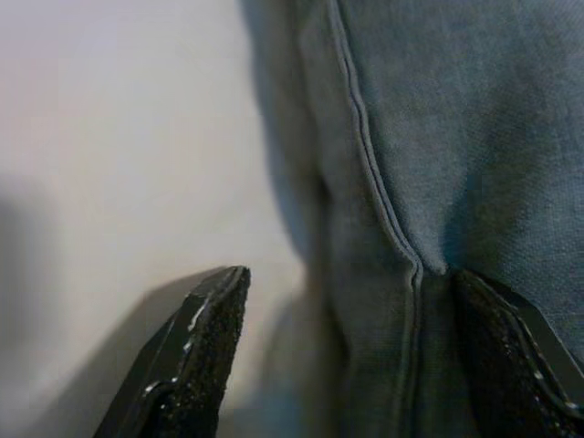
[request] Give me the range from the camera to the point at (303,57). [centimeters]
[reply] 14.1
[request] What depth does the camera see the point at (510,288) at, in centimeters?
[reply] 9.7
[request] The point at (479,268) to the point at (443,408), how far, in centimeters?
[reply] 3.8
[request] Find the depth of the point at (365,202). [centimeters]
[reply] 11.3
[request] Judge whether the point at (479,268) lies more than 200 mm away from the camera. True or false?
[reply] false
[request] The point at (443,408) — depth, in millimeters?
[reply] 96
